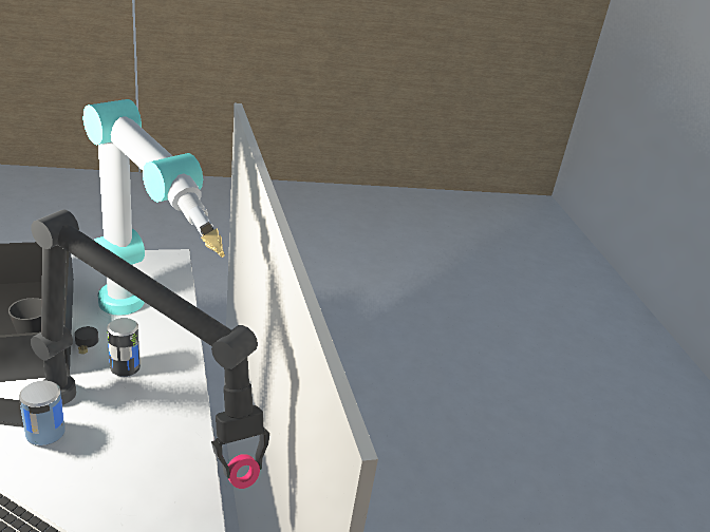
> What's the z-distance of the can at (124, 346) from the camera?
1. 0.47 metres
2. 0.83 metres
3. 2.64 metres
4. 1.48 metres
4
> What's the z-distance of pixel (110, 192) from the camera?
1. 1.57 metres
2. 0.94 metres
1
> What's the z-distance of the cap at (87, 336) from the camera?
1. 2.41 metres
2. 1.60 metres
2
